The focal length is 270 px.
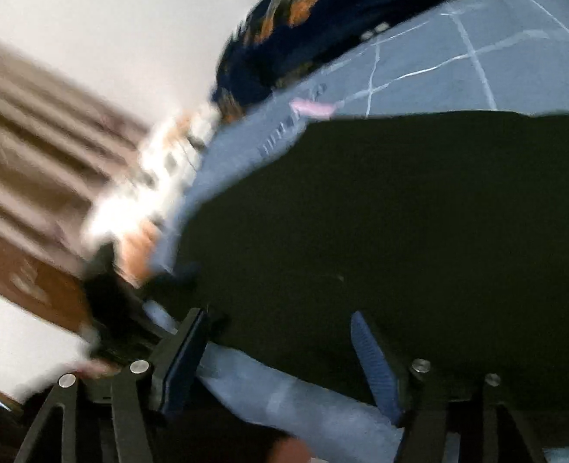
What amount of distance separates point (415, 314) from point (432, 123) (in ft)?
0.425

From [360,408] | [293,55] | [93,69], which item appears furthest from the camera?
[93,69]

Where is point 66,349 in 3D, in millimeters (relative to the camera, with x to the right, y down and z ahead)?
(-1030, 541, 850)

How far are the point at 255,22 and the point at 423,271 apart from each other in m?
0.575

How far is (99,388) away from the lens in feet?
0.201

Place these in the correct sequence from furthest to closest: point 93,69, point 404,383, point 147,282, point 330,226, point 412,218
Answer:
point 93,69, point 147,282, point 330,226, point 412,218, point 404,383

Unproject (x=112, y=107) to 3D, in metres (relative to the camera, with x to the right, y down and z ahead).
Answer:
(-0.789, -0.583, 0.947)

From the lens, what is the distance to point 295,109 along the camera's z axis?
1.248 ft

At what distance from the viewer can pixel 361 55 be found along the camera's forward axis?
12.20 inches

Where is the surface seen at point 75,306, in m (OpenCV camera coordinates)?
(-0.950, 0.329, 0.903)

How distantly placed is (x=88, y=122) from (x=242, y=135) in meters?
0.888

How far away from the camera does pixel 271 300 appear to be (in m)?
0.202

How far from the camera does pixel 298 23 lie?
0.341m

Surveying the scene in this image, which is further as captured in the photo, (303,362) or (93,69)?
(93,69)

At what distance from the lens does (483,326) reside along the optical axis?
0.289 feet

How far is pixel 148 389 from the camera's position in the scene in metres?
0.065

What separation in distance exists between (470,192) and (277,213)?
169mm

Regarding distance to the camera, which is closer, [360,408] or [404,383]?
[404,383]

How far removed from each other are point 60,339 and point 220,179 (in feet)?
3.805

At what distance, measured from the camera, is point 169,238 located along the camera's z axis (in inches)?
22.40

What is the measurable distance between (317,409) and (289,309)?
74 mm

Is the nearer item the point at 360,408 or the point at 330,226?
the point at 360,408

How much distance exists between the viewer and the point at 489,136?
4.67 inches
